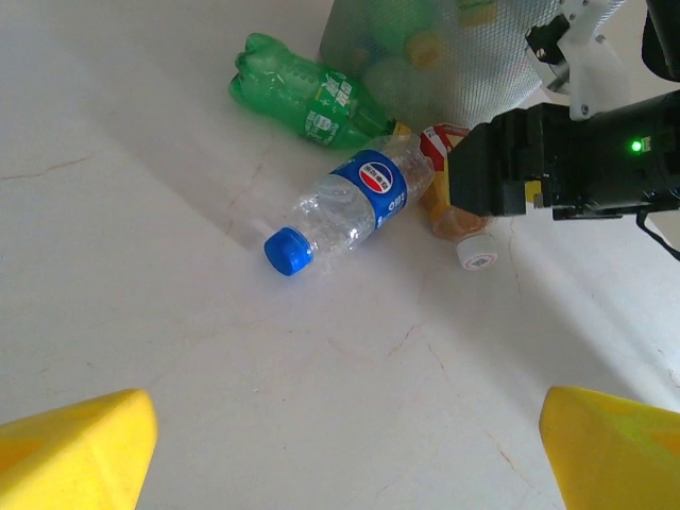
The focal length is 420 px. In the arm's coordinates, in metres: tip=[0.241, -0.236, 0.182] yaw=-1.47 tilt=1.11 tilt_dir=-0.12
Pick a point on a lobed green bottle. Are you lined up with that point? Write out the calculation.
Lobed green bottle: at (308, 96)
Going straight down, the gripper lands at: (223, 488)
Error right in the image: about 0.018 m
Error up in the image: about 0.275 m
Image right, in the arm's axes = (cos(yaw), sin(yaw)) = (cos(-1.47), sin(-1.47)) = (0.101, -0.995)
Image up, in the arm's axes = (-sin(yaw), cos(yaw)) = (0.995, 0.101)
Move = error right * image right + error up * image up = 0.018 * (0.101, -0.995) + 0.275 * (0.995, 0.101) = (0.275, 0.010) m
Goal = tip + move = (0.241, -0.236) + (0.275, 0.010) = (0.516, -0.226) m
Length of the move = sqrt(0.275^2 + 0.010^2) = 0.275 m
Lined up (within 0.02 m)? 0.275 >= 0.02, so no
